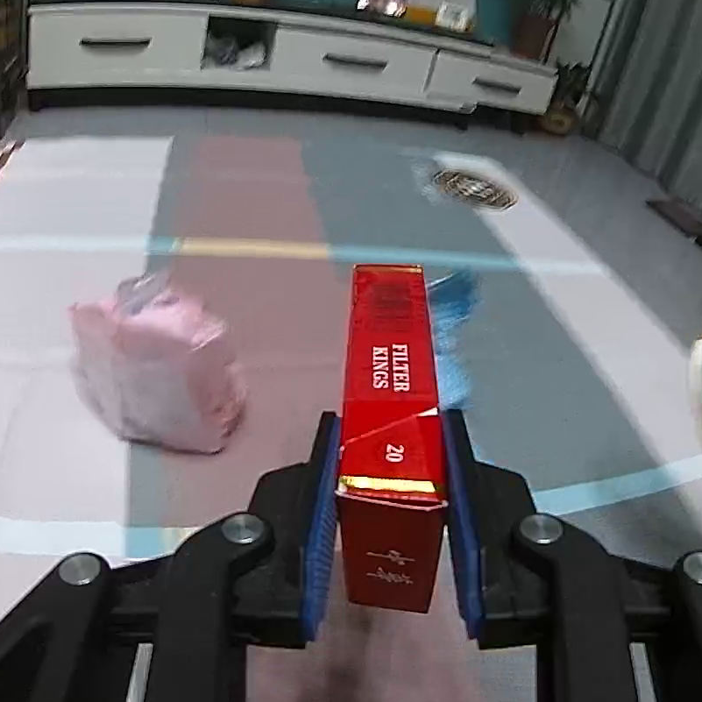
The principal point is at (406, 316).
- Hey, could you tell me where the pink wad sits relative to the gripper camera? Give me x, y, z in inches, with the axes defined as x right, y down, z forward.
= [-3.5, 1.2, 7.7]
